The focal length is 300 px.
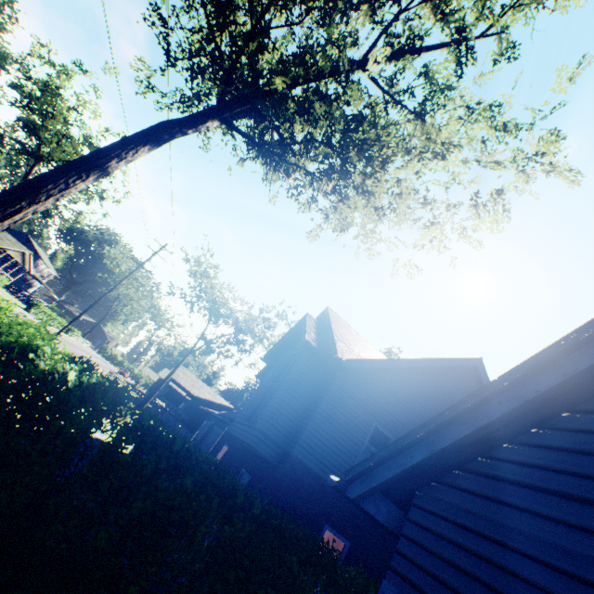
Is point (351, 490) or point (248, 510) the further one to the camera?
point (248, 510)

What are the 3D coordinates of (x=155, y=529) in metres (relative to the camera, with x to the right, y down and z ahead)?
(-2.29, 3.76, 4.81)

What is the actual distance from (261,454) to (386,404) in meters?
4.87

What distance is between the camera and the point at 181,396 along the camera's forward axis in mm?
62594

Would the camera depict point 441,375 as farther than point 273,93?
Yes

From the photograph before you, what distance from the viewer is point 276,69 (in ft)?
24.0

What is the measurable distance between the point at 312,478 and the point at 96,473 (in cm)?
655

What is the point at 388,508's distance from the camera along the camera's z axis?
371 cm

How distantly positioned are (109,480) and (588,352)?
21.5ft

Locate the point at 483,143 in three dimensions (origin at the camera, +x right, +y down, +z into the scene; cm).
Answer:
(611, -504, 975)

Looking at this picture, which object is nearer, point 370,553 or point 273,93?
point 273,93

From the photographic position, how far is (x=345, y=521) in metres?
9.32

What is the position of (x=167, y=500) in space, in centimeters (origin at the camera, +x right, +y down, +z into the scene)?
(-217, 342, 499)

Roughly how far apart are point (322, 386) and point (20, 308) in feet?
152

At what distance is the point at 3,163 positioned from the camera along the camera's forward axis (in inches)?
2495

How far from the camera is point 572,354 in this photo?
267 centimetres

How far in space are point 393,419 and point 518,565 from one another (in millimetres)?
9157

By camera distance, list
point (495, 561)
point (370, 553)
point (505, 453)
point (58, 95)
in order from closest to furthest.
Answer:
point (495, 561) < point (505, 453) < point (370, 553) < point (58, 95)

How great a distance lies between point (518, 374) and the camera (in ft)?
9.36

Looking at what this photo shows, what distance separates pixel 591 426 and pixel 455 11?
9.46m

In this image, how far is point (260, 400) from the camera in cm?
1372

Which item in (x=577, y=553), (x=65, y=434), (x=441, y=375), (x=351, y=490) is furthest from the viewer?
(x=441, y=375)

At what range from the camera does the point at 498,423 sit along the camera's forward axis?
2844 mm
